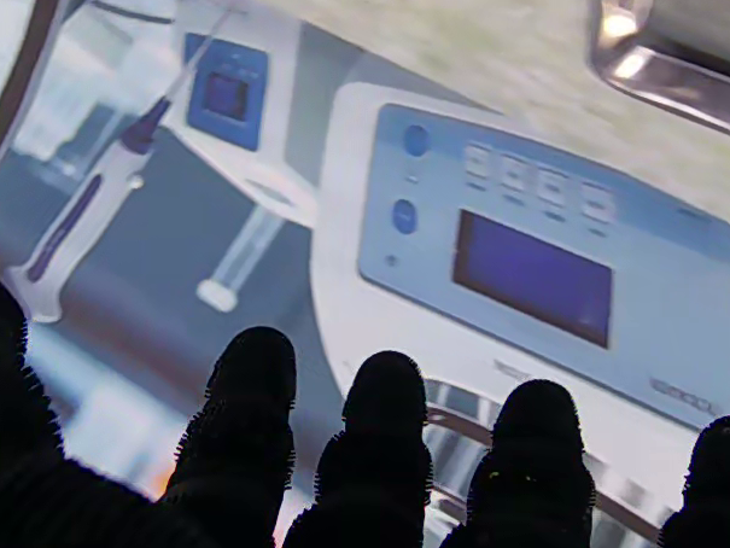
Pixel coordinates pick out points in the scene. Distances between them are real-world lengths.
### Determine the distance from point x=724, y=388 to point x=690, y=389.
0.025 m

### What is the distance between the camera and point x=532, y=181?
0.570 m

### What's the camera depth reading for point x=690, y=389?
0.533 m

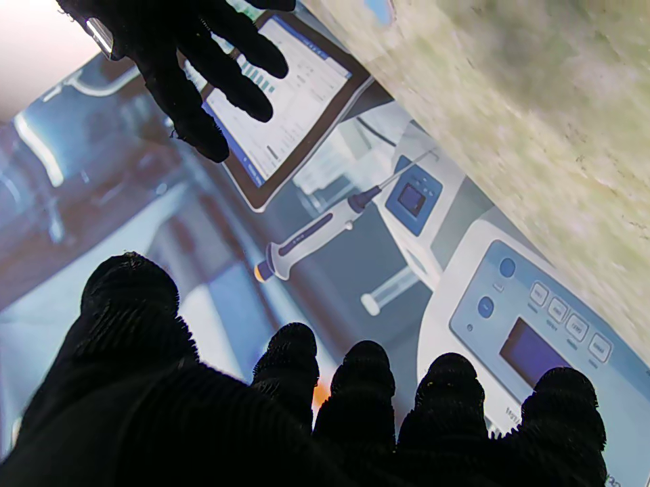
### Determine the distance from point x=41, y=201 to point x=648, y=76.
1.136 m

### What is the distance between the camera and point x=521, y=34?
0.233 m

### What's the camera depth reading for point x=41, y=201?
0.933 m

